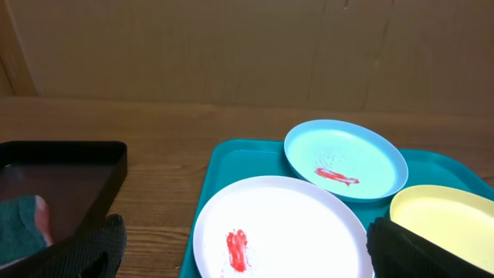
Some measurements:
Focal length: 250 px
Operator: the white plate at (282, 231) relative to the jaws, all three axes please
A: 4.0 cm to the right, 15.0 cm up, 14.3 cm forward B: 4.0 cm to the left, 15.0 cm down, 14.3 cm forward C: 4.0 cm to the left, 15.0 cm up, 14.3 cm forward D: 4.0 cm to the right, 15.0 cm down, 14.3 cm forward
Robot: D
